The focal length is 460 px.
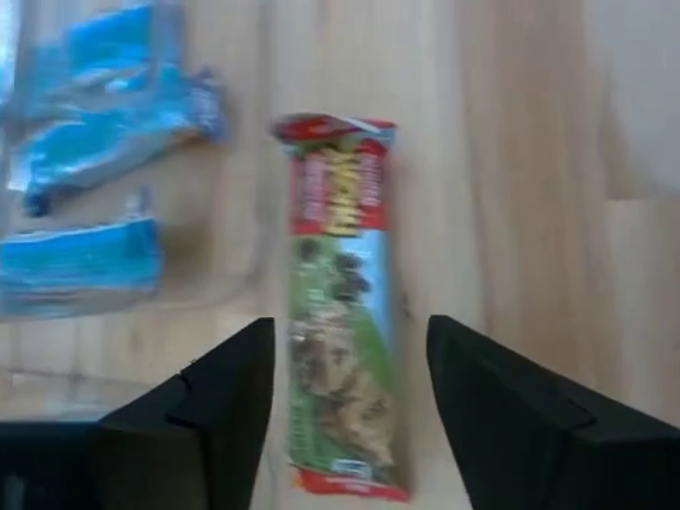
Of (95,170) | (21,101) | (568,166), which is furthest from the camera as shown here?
(21,101)

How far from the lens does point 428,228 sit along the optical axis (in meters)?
0.152

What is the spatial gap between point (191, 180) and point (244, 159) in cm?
2.8

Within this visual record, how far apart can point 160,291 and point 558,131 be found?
0.161 meters

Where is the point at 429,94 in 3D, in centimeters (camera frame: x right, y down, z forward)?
(3.0, -5.5, 15.8)

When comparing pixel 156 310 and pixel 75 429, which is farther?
pixel 156 310

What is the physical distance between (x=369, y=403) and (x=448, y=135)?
0.090m

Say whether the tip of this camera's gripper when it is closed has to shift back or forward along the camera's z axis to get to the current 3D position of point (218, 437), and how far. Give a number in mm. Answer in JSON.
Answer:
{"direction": "back", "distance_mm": 47}

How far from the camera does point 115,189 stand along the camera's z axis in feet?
0.701

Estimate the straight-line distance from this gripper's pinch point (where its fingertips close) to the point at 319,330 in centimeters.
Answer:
4.0

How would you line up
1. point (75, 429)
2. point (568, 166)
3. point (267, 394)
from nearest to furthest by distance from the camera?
point (75, 429), point (267, 394), point (568, 166)

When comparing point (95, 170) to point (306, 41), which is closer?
point (306, 41)

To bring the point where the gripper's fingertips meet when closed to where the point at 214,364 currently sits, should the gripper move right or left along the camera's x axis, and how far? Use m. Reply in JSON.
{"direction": "left", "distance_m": 0.025}

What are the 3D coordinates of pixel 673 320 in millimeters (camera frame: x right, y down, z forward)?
(86, 17, 123)

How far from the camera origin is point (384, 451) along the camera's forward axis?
0.137m

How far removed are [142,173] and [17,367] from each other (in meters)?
0.124

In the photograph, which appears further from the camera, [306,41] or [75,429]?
[306,41]

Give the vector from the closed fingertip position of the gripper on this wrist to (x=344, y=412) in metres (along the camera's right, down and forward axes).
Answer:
(-0.002, 0.029, 0.032)

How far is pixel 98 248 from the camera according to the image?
6.89 inches

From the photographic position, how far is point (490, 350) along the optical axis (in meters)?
0.085

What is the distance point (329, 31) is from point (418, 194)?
0.250ft

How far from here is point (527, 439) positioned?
0.216 feet

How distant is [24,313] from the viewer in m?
0.229

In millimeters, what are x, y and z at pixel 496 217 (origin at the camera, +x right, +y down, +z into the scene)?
(48, -12, 144)

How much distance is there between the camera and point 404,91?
162mm

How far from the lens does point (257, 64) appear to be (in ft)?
0.621

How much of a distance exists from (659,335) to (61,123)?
0.254m
